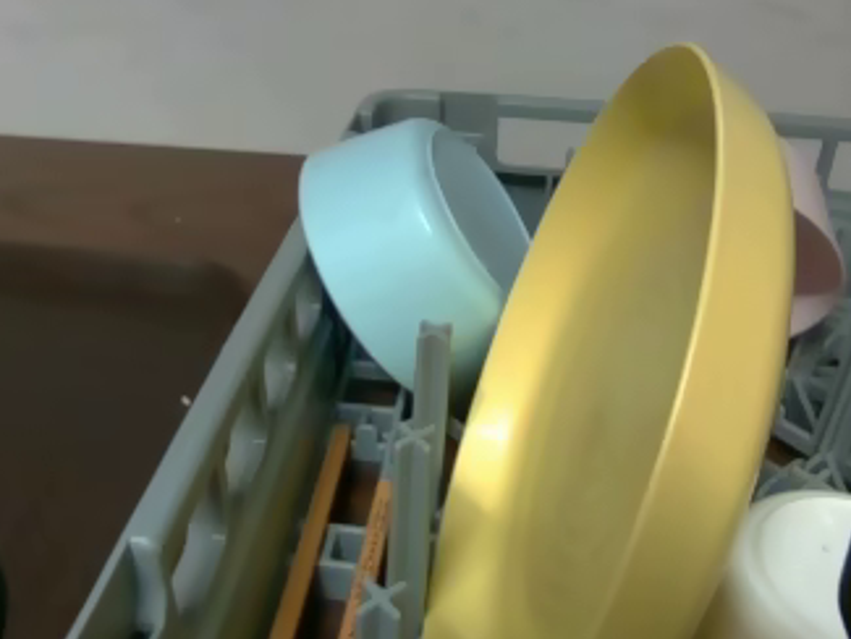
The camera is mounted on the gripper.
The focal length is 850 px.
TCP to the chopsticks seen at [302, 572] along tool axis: 0.140 m
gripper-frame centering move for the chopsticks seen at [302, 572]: 0.034 m to the left, 0.131 m down
